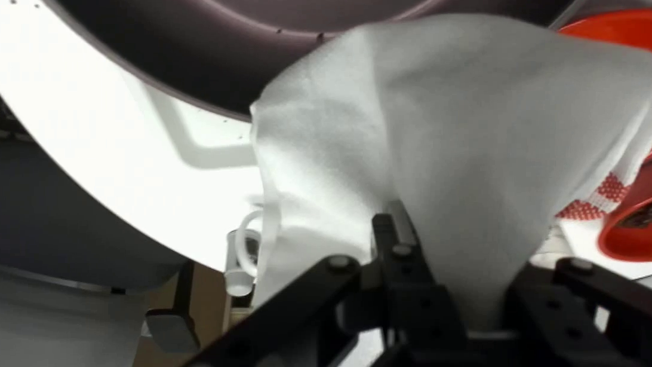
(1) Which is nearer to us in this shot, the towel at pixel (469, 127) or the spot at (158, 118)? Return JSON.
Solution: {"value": "towel at pixel (469, 127)"}
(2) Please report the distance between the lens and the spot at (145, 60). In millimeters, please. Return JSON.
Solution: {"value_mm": 261}
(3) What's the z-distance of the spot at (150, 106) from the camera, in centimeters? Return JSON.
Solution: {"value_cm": 37.7}
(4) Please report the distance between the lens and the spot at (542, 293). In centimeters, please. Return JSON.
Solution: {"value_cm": 10.0}
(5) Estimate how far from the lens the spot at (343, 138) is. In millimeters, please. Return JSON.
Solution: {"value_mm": 162}
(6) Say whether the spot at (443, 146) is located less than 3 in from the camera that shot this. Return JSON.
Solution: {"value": false}
